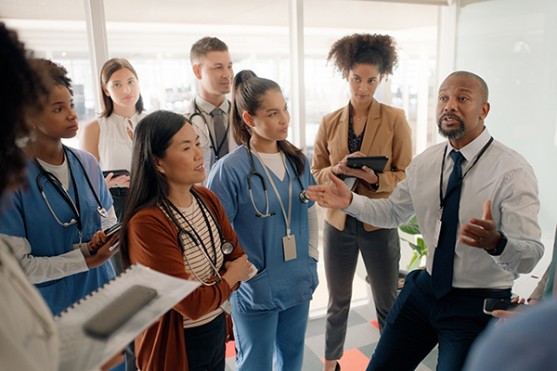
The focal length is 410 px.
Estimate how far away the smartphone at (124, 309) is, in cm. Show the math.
Edges: (89, 336), (150, 287)
Physical size parallel to the image plane ≈ 17.0 cm
Size in the image = √((150 − 89)² + (336 − 287)²) = 78 px
Distance from the camera = focal length × physical size ÷ size in the image = 410 × 17.0 ÷ 78 = 89.4 cm
